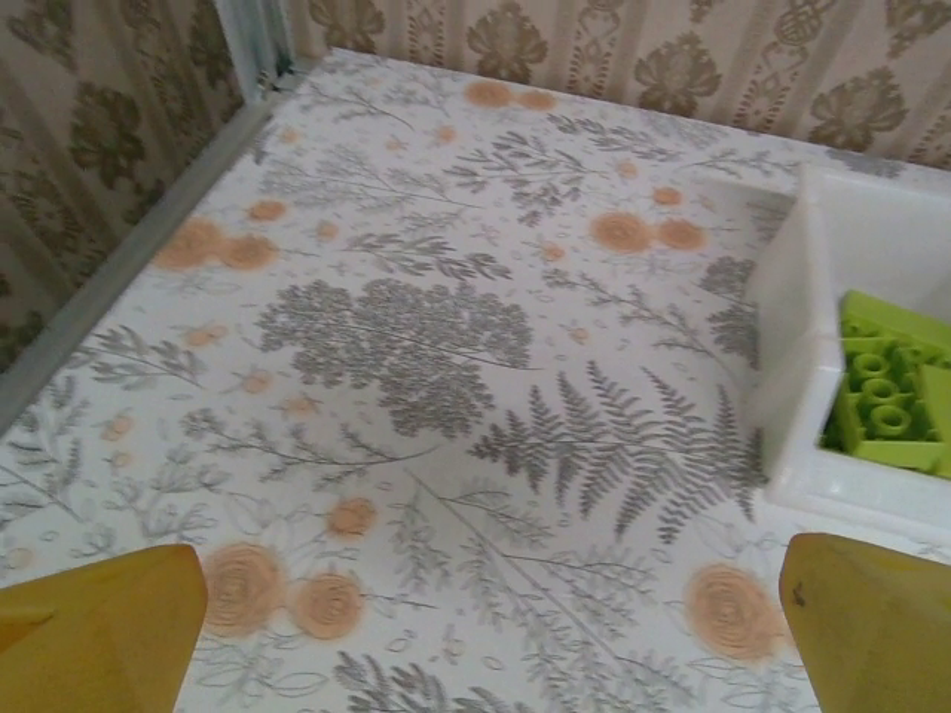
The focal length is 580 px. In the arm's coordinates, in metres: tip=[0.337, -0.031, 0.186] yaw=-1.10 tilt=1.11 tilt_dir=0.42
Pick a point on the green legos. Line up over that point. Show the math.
Green legos: at (887, 401)
Going straight down, the gripper lands at: (457, 703)
Offset right in the picture: about 0.196 m
Offset up in the picture: about 0.114 m
Picture right, in the arm's axes = (cos(yaw), sin(yaw)) = (cos(-1.10), sin(-1.10)) = (0.454, -0.891)
Picture up, in the arm's axes = (-sin(yaw), cos(yaw)) = (0.891, 0.454)
Move = offset right * picture right + offset up * picture up = 0.196 * (0.454, -0.891) + 0.114 * (0.891, 0.454) = (0.191, -0.123) m
Goal = tip + move = (0.337, -0.031) + (0.191, -0.123) = (0.528, -0.154) m
Length of the move = sqrt(0.191^2 + (-0.123)^2) = 0.227 m
Lined up before moving (within 0.02 m)? 0.227 >= 0.02, so no
